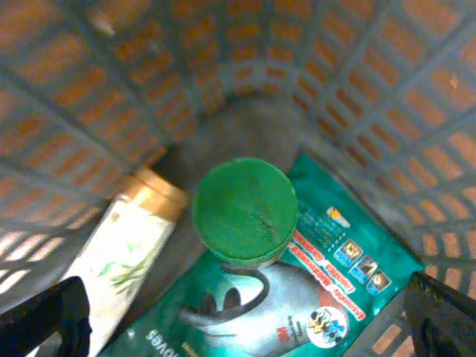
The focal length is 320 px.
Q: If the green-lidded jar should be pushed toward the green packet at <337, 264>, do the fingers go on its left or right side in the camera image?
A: Left.
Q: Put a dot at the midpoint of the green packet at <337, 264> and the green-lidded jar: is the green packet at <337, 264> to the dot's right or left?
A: Right.
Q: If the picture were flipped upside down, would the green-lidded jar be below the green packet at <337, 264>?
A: Yes.
